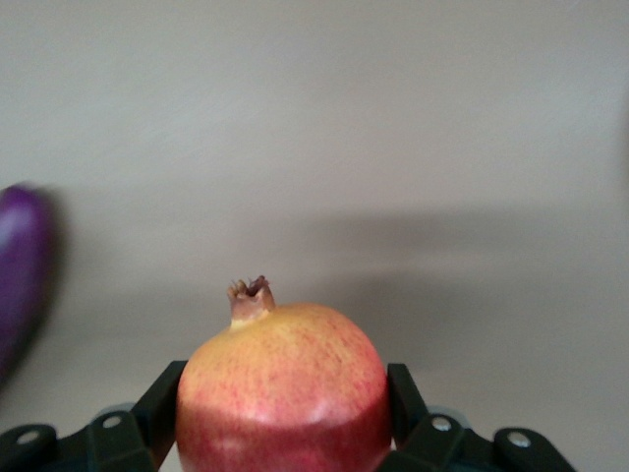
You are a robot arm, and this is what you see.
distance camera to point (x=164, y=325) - 292 mm
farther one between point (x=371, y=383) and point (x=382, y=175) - Point (x=382, y=175)
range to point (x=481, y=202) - 275 mm
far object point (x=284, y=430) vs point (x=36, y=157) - Point (x=36, y=157)
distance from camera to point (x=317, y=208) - 276 mm
